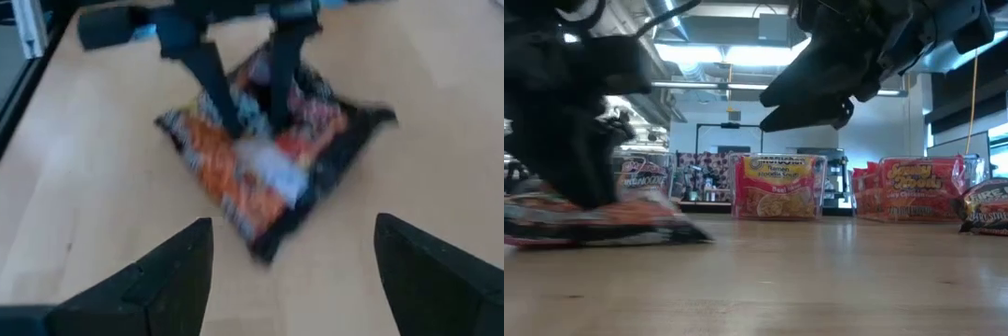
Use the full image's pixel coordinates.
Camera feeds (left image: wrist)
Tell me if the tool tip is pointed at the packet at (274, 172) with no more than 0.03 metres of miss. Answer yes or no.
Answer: yes
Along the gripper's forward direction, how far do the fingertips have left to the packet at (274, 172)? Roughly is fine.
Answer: Something like 12 centimetres.
